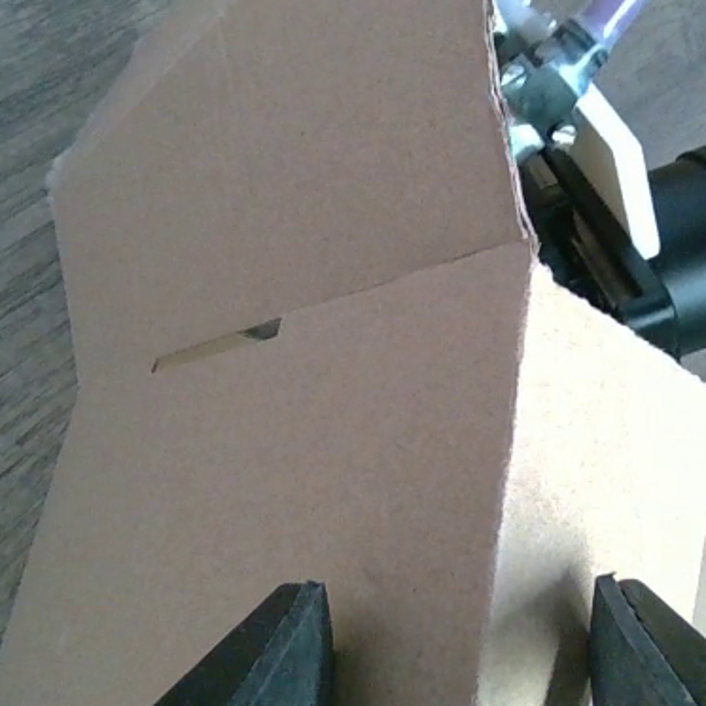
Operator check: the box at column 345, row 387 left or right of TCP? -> I'm going with left.
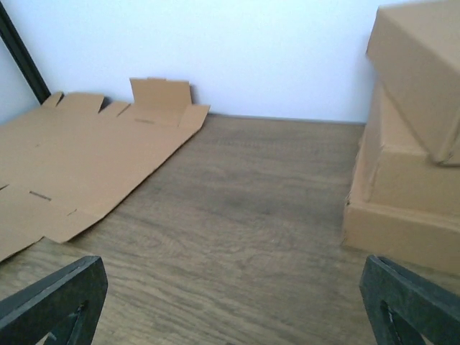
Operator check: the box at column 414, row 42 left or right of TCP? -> I'm going with right.
